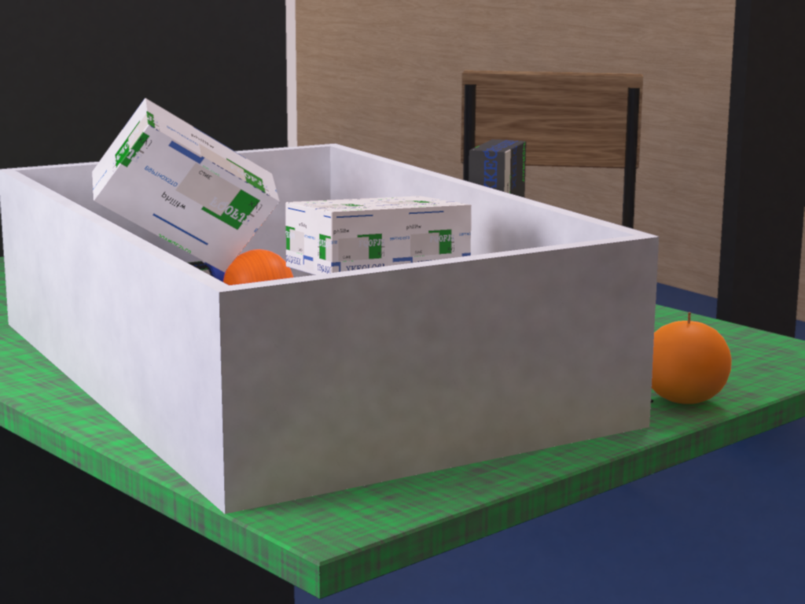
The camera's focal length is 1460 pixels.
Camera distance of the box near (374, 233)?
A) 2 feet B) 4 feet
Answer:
B
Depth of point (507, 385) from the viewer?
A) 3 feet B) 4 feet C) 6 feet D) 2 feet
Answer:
B
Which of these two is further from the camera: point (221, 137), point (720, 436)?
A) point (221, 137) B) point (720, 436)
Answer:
A
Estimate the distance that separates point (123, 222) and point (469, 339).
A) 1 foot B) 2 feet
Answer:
B
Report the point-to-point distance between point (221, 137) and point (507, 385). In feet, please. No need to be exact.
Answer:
3 feet
